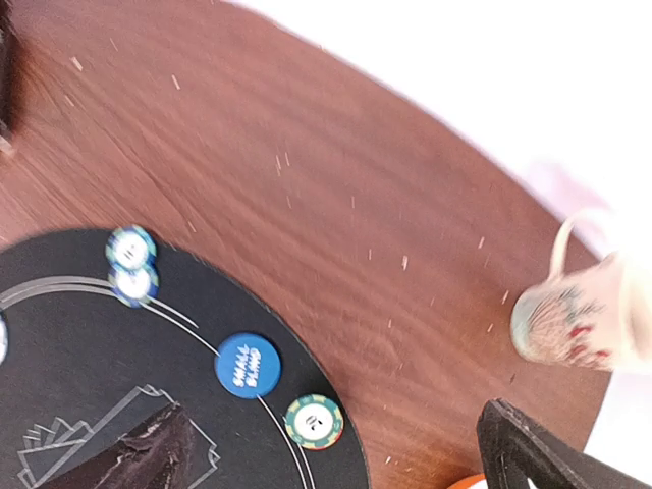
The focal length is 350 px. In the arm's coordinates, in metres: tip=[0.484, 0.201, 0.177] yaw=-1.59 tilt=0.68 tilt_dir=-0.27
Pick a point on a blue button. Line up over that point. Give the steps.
Blue button: pixel (248, 364)
Spot straight below the gripper: (291, 366)
Gap right in the image: about -0.033 m
Gap up in the image: about 0.001 m
Image right, in the arm's axes = (cos(yaw), sin(yaw)) = (cos(-1.59), sin(-1.59)) = (-0.019, -1.000)
Image up, in the arm's axes = (-sin(yaw), cos(yaw)) = (1.000, -0.019)
Move = gap right * image right + gap up * image up = -0.033 * (-0.019, -1.000) + 0.001 * (1.000, -0.019) = (0.002, 0.033) m
Goal = tip + move = (0.484, 0.201) + (0.002, 0.033) = (0.486, 0.234) m
Distance to move = sqrt(0.002^2 + 0.033^2) = 0.033 m
Lined up before moving (within 0.02 m)? 0.033 >= 0.02, so no
